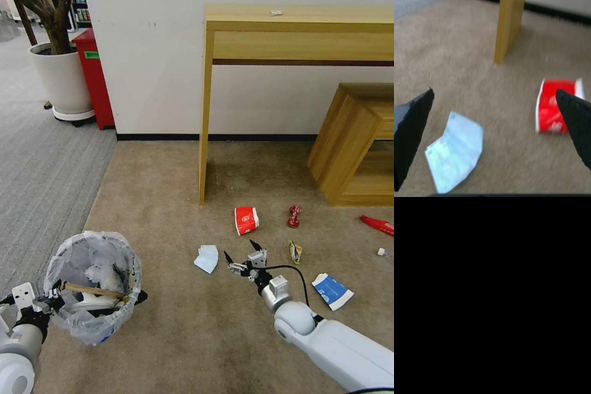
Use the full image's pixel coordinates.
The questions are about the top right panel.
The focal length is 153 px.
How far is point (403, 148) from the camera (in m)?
0.09
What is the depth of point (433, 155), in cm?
29.0
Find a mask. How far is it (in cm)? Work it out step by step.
Location: (454, 154)
Edges: (433, 142), (473, 168)
Size in pixels = √((473 - 433)² + (168 - 142)²) = 48 px
Physical size ≈ 8.9 cm
Depth = focal length × physical size / size in pixels = 153 × 8.9 / 48 = 28.4 cm
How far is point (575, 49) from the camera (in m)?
0.68
